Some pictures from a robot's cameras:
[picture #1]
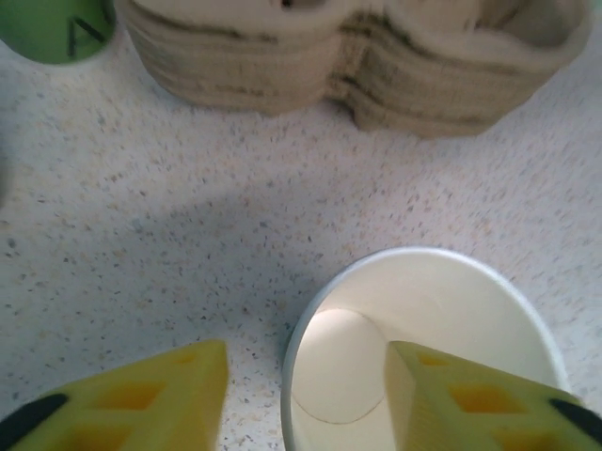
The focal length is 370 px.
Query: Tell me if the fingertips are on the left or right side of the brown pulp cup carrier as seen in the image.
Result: left
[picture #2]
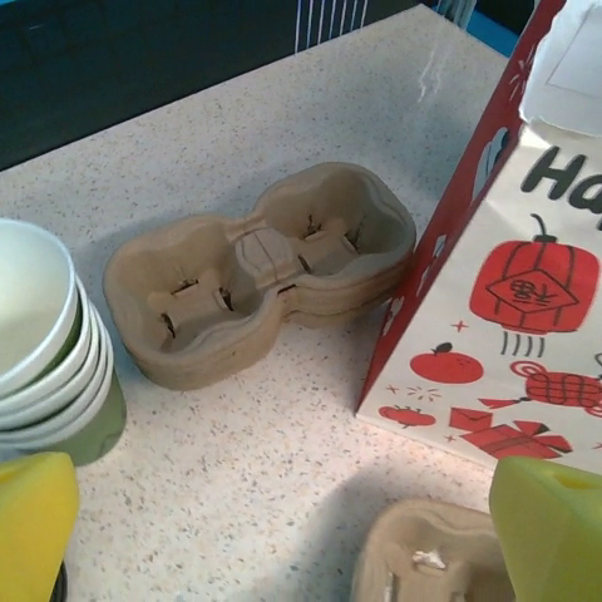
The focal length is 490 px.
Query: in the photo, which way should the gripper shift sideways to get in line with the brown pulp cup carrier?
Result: left
